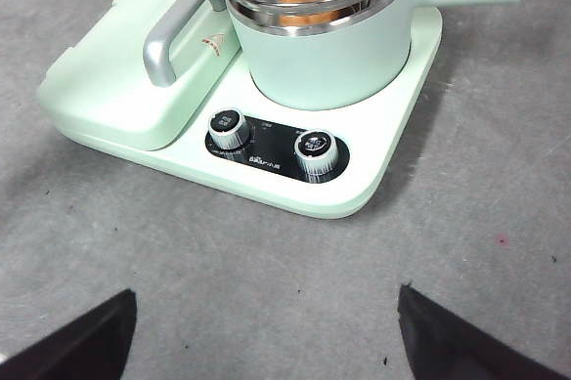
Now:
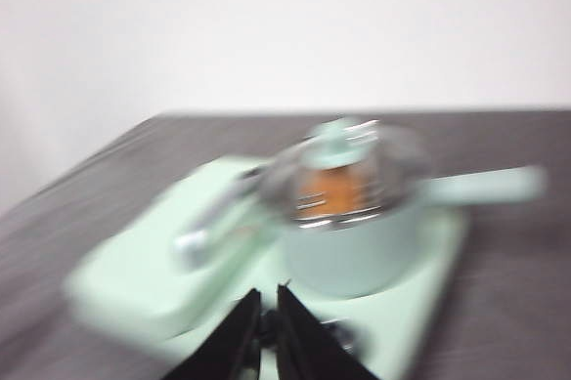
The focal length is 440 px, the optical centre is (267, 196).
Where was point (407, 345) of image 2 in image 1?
[382, 152]
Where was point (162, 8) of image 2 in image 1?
out of view
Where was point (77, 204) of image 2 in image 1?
[18, 16]
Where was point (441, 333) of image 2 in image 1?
[413, 141]
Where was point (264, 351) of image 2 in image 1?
[243, 163]
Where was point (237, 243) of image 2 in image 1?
[207, 55]
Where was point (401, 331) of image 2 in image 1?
[377, 140]
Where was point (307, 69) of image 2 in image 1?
out of view
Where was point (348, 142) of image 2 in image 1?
out of view
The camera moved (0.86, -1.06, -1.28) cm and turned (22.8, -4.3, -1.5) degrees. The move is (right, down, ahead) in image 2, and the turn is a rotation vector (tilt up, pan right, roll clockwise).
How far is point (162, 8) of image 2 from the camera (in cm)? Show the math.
Match in image 1: out of view, so can't triangulate
Depth by eye ~ 93.8 cm
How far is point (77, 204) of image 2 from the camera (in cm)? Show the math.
Match in image 1: (18, 16)
Lens distortion: small
Without the rotation = (18, 16) rotated by (-22.8, 4.3, 1.5) degrees = (79, 198)
Disparity in y = 198 - 204 = -6 px, too small to triangulate
Depth by eye ~ 81.4 cm
